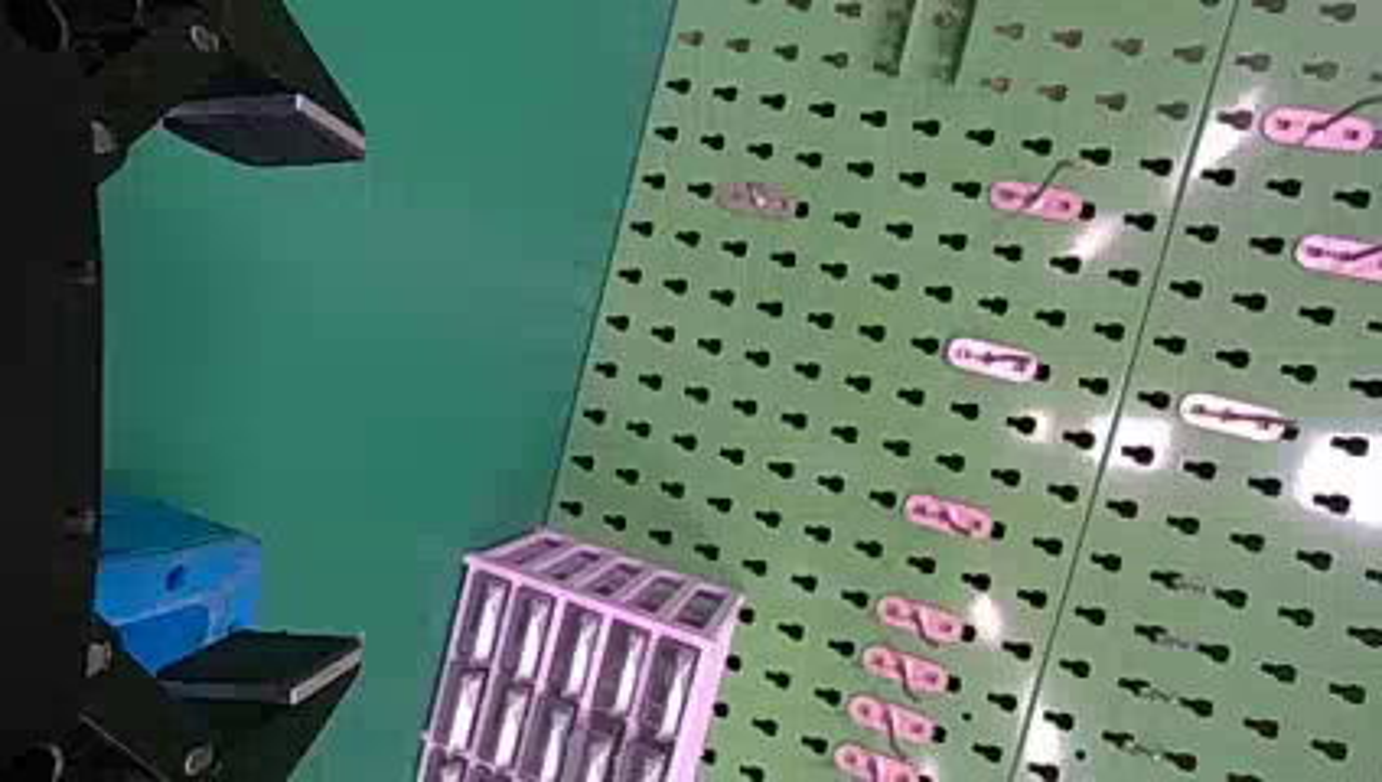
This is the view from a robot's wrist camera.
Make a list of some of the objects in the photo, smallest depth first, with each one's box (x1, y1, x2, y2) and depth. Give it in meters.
- blue plastic box: [95, 495, 261, 671], 0.209 m
- pink plastic crate: [417, 531, 743, 782], 0.570 m
- pink pegboard hook: [1294, 235, 1382, 283], 0.573 m
- pink pegboard hook: [1261, 94, 1382, 153], 0.577 m
- green metal pegboard: [1027, 0, 1382, 782], 0.597 m
- pink pegboard hook: [1180, 394, 1297, 443], 0.603 m
- pink pegboard hook: [991, 160, 1085, 222], 0.632 m
- pink pegboard hook: [945, 339, 1040, 384], 0.643 m
- pink pegboard hook: [877, 596, 965, 645], 0.650 m
- pink pegboard hook: [906, 495, 997, 541], 0.653 m
- pink pegboard hook: [864, 645, 952, 697], 0.654 m
- green metal pegboard: [554, 0, 1229, 782], 0.667 m
- pink pegboard hook: [847, 694, 939, 756], 0.667 m
- pink pegboard hook: [717, 182, 799, 218], 0.691 m

